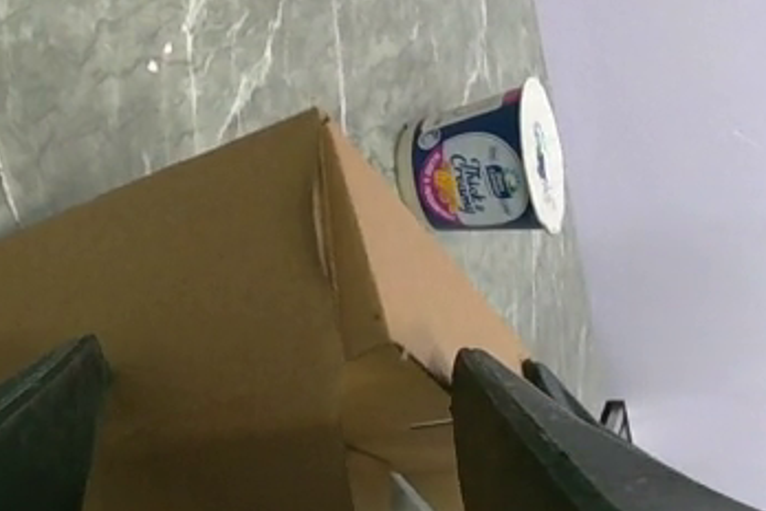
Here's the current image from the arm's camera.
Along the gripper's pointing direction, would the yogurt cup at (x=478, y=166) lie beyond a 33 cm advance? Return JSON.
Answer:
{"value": false}
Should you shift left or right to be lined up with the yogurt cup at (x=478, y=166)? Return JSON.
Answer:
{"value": "right"}
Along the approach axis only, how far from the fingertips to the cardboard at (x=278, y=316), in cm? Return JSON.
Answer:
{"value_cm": 0.8}
